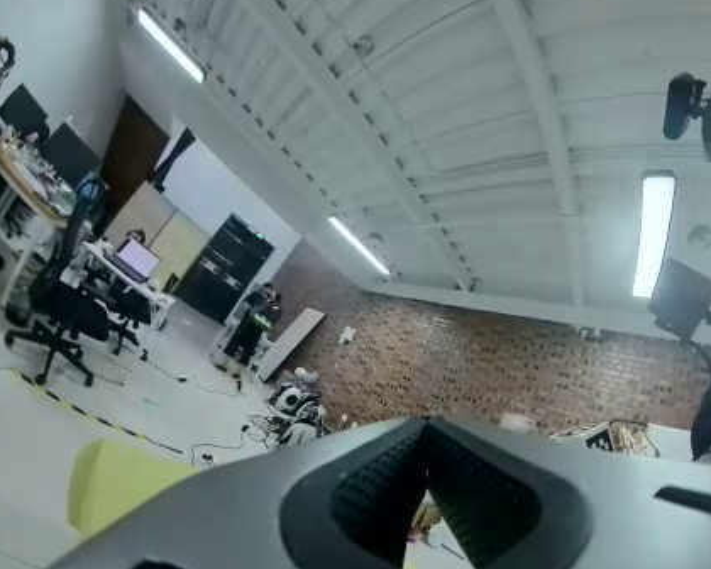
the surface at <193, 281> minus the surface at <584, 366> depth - 5.7 m
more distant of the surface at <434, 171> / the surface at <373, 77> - The surface at <434, 171>
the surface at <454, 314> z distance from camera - 3.3 m
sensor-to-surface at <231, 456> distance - 1.8 m
